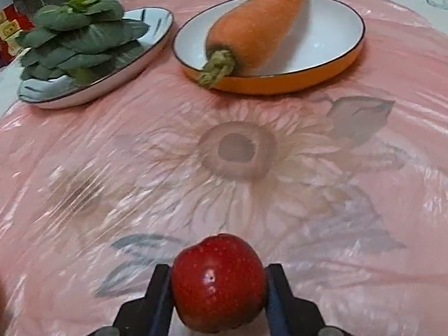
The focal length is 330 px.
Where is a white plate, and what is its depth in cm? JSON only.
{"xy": [150, 36], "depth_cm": 30.3}
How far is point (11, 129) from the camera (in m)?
0.29
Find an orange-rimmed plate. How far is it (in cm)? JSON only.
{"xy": [334, 44], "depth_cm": 23.8}
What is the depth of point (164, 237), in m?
0.18
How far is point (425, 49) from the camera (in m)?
0.22
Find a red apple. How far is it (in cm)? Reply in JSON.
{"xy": [218, 289], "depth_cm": 10.1}
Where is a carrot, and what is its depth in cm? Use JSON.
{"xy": [260, 28], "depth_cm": 22.5}
